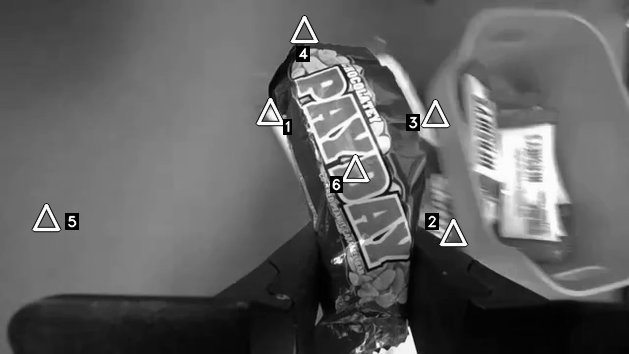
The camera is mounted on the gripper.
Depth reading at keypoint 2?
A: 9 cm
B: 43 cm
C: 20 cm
C
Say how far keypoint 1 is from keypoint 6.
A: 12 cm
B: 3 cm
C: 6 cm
A
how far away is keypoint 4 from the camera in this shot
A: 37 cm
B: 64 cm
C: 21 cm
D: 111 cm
C
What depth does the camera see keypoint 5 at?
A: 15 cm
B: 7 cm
A
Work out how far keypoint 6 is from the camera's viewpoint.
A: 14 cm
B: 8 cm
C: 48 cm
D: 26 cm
B
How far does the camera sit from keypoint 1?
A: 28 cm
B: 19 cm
B
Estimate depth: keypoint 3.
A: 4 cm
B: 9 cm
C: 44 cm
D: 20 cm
D
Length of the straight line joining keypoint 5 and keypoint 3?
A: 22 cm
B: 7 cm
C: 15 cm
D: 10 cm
A
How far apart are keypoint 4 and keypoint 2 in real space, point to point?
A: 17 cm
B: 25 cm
A
